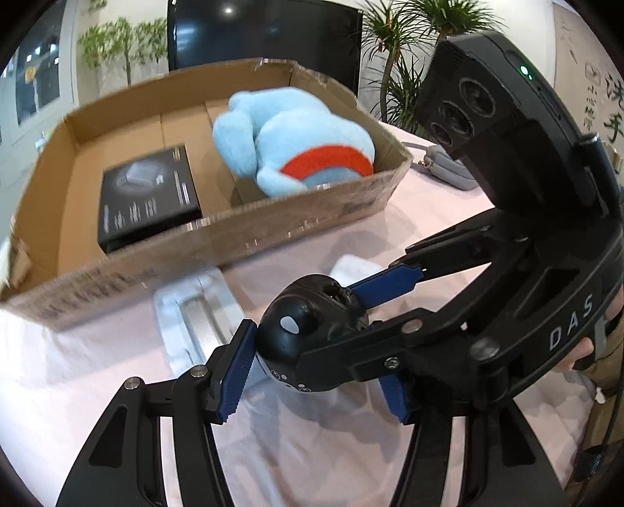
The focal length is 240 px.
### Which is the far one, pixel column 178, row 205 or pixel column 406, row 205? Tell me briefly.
Pixel column 406, row 205 sits farther back.

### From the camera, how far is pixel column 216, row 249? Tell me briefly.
Pixel column 216, row 249 sits about 17.0 centimeters away.

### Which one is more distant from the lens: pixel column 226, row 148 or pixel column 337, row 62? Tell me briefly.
Pixel column 337, row 62 is deeper.

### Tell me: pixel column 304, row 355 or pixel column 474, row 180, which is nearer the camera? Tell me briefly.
That's pixel column 304, row 355.

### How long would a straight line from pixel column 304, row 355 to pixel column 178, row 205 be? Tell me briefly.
Looks like 16.9 centimeters.

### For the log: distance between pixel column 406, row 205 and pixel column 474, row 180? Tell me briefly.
My estimate is 19.8 centimeters.

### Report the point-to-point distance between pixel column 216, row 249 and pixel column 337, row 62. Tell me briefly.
Just about 154.0 centimeters.

